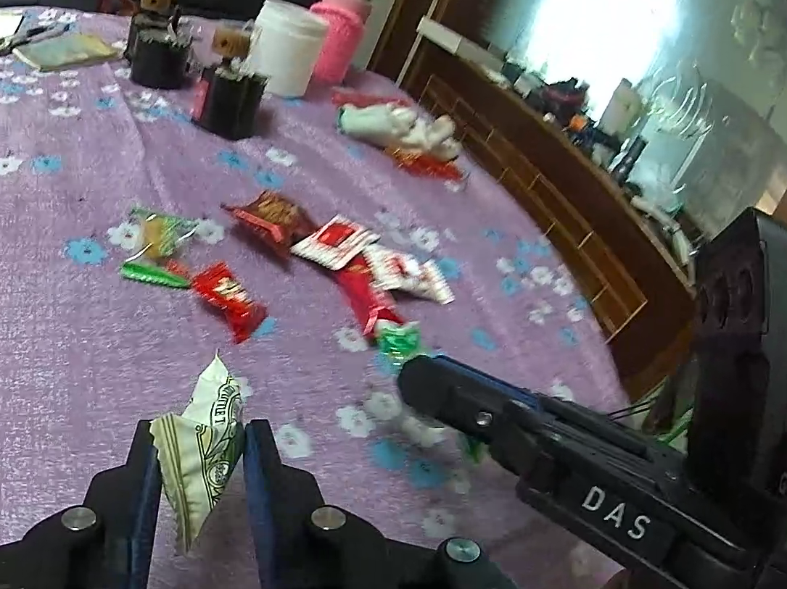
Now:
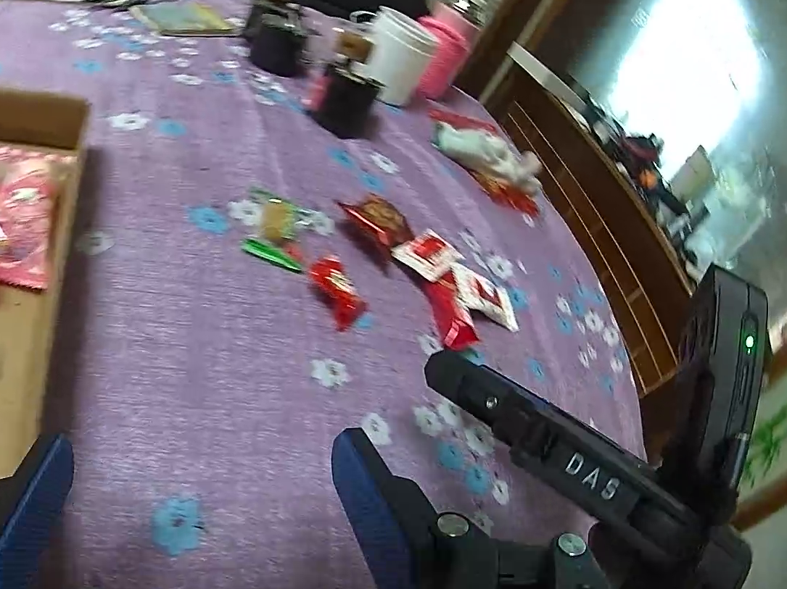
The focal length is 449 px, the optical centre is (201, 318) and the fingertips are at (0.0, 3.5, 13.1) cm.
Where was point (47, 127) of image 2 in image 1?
out of view
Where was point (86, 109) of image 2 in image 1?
out of view
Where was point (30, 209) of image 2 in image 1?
out of view
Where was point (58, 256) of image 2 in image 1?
out of view
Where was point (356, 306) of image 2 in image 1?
[252, 312]
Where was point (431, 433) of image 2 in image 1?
[363, 434]
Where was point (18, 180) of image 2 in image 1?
out of view
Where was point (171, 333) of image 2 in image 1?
[49, 377]
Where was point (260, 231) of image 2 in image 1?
[140, 252]
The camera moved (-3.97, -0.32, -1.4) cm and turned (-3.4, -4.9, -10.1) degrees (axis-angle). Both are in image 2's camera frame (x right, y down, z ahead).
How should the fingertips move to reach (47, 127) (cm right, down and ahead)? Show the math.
Match in image 1: out of view, so can't triangulate
Estimated depth ~ 24.2 cm
Right of the camera ~ -9.3 cm
Down from the camera ~ -11.5 cm
Offset = (right, down, depth) - fingertips = (-9.3, -11.5, 24.2) - (0.0, 3.5, 13.1) = (-9.3, -15.0, 11.1) cm
Between the fingers? no
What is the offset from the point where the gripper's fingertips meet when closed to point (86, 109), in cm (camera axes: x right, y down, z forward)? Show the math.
Match in image 1: out of view, so can't triangulate
Estimated depth ~ 23.1 cm
Right of the camera ~ -6.6 cm
Down from the camera ~ -11.9 cm
Offset = (right, down, depth) - fingertips = (-6.6, -11.9, 23.1) - (0.0, 3.5, 13.1) = (-6.6, -15.4, 10.0) cm
Between the fingers? no
